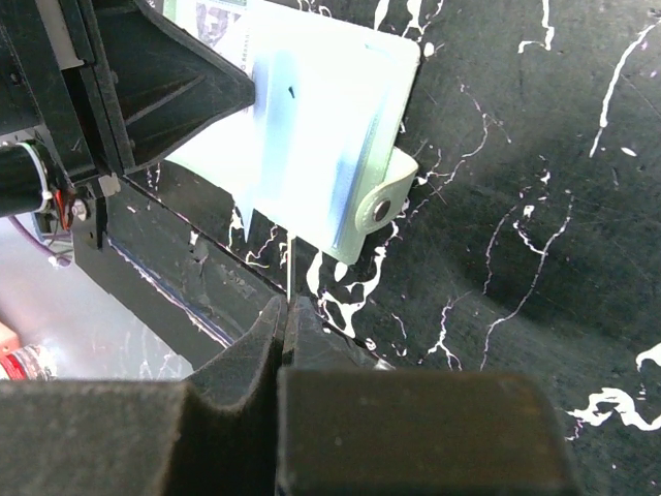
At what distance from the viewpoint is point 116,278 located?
393 millimetres

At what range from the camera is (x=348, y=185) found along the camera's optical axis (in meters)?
0.207

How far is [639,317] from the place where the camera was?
0.160 m

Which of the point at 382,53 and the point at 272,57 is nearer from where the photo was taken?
the point at 382,53

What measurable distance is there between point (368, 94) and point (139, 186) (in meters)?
0.210

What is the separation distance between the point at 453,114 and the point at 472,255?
5.8cm

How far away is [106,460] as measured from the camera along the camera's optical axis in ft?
0.094

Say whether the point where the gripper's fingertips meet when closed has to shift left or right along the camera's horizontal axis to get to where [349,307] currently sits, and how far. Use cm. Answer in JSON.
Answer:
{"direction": "right", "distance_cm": 2.4}

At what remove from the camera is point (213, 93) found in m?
0.204

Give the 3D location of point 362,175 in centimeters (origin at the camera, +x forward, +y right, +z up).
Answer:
(20.3, 1.4, 3.3)

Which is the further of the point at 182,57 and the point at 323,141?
the point at 323,141

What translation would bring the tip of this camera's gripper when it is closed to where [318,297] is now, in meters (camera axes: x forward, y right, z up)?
(0.101, 0.007, -0.008)

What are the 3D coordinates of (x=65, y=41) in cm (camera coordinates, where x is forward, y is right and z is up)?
(13.7, -8.4, 6.5)

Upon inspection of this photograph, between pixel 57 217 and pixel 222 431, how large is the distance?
45.4cm

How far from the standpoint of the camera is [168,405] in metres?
0.032

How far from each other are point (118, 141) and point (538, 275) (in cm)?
17.0

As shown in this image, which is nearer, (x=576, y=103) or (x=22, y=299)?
(x=576, y=103)

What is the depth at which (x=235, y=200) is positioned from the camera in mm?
267

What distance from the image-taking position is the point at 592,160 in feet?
0.510

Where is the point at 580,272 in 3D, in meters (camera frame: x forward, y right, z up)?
(0.167, 0.092, -0.009)

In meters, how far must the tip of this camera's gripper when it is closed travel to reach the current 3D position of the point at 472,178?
0.091

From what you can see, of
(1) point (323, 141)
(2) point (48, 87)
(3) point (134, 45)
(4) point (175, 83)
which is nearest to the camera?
(2) point (48, 87)

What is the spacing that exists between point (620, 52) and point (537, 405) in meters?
0.152

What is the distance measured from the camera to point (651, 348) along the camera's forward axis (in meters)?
0.160

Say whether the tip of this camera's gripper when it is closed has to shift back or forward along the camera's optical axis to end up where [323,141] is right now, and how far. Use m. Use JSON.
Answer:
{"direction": "forward", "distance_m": 0.059}

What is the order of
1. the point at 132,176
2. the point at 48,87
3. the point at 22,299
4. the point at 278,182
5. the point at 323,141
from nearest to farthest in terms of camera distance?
1. the point at 48,87
2. the point at 323,141
3. the point at 278,182
4. the point at 132,176
5. the point at 22,299

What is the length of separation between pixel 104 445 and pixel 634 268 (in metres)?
0.174
